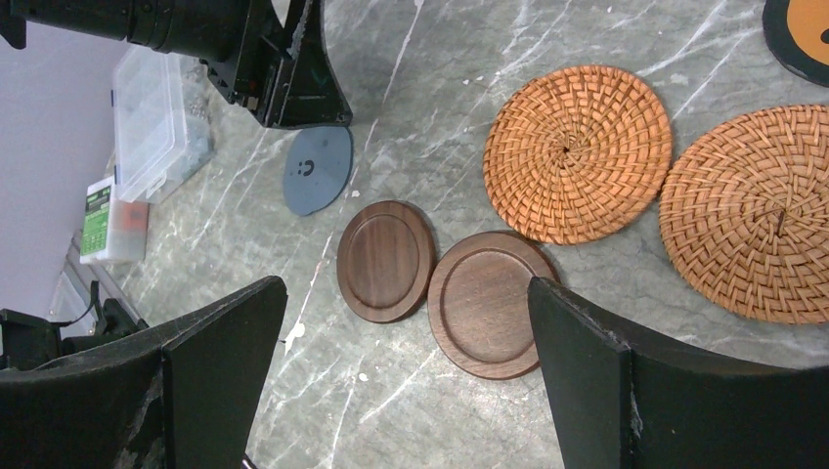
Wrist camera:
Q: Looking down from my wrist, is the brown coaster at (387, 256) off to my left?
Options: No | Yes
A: Yes
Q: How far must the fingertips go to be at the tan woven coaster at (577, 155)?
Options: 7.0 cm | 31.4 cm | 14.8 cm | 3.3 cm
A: 14.8 cm
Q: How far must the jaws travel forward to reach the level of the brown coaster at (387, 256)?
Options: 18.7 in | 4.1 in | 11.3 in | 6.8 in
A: 4.1 in
